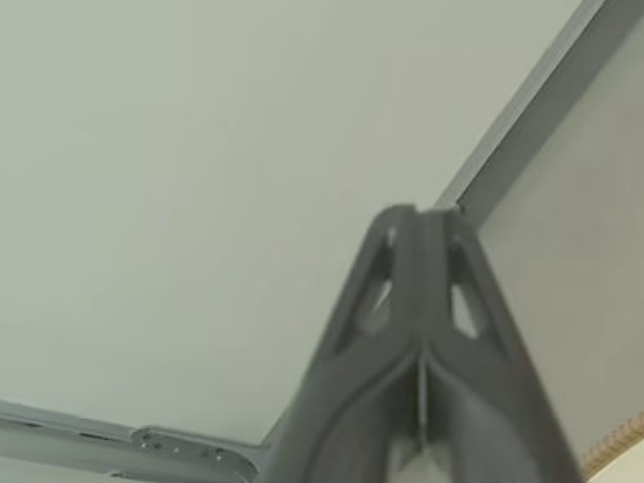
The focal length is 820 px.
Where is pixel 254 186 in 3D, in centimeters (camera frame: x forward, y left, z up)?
(82.3, 6.6, 5.7)

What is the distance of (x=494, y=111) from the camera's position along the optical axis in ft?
2.61

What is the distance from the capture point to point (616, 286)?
69.9 cm

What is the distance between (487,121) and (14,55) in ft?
1.45

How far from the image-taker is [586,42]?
2.745 ft

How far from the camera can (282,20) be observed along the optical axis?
0.71 meters

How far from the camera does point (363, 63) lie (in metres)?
0.75

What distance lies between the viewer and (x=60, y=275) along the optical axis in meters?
0.87

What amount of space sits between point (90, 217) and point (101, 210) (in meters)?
0.01

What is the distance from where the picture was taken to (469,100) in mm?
785

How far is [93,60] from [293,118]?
0.19 meters

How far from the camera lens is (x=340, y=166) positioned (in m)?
0.82

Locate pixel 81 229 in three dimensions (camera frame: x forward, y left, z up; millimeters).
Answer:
(834, 237, 14)

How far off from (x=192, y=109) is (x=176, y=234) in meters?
0.15

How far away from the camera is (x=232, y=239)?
86.5cm

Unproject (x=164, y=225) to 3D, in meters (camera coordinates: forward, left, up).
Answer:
(0.843, 0.157, 0.018)
